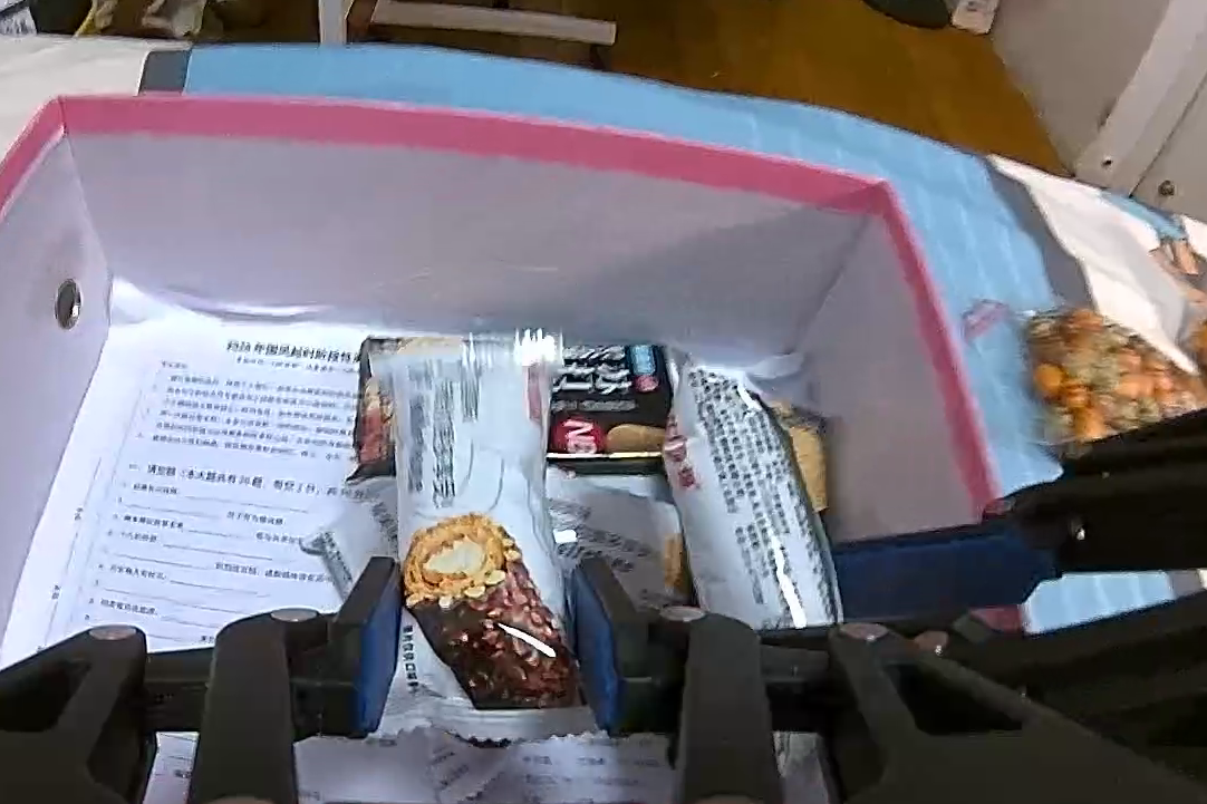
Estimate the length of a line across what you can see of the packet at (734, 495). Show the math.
Physical size ≈ 2.8 cm
Edge pixels: (678, 509), (801, 480)
Size in pixels = √((801 - 678)² + (509 - 480)²) = 126 px
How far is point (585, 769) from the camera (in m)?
0.223
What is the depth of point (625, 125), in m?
0.414
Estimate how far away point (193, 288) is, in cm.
30.9
